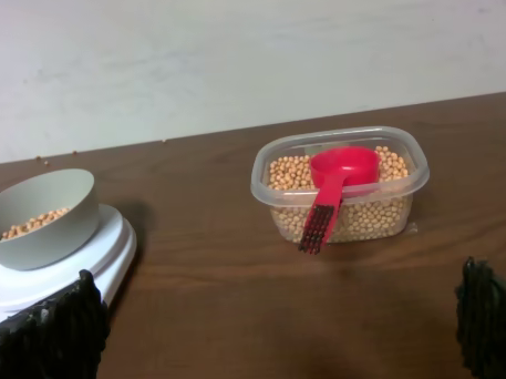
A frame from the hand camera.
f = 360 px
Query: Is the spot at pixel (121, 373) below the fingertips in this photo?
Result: yes
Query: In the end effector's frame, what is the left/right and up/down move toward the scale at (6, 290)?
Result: left by 9.3 inches, then down by 5.9 inches
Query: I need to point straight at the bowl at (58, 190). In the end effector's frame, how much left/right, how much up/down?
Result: left by 9.4 inches, then down by 4.2 inches
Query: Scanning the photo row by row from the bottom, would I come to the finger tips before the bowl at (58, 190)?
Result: yes
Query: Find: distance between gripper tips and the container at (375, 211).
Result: around 9.4 inches
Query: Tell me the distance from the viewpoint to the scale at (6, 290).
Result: around 12.4 inches
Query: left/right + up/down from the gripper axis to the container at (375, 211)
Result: right by 3.5 inches, then down by 3.4 inches
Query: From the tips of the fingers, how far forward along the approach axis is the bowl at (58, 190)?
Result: around 11.1 inches
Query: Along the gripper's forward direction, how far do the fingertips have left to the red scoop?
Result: around 9.9 inches
